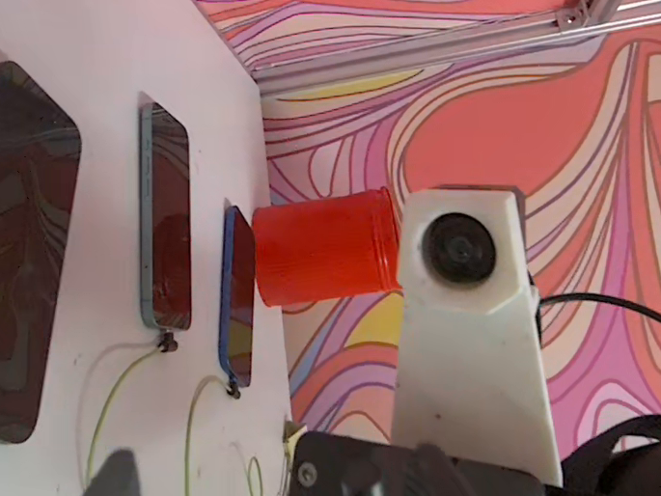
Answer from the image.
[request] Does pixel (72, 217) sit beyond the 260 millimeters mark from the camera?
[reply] yes
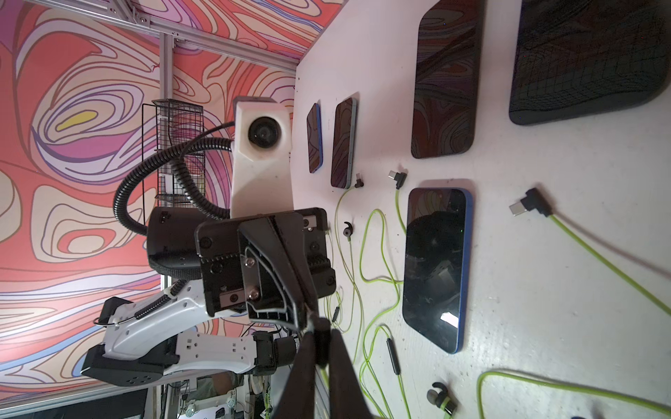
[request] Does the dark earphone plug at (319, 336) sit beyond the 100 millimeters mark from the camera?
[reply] no
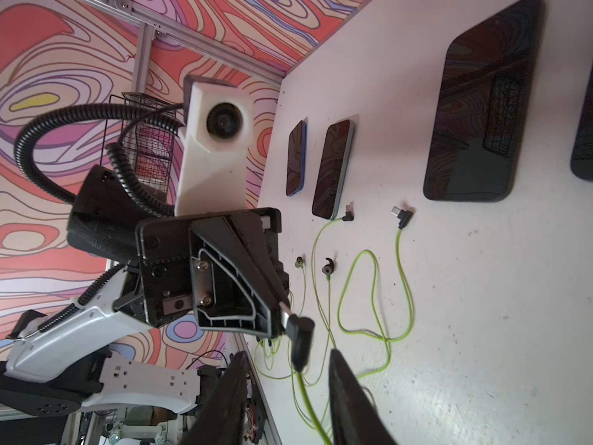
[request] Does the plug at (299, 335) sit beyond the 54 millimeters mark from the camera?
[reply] yes
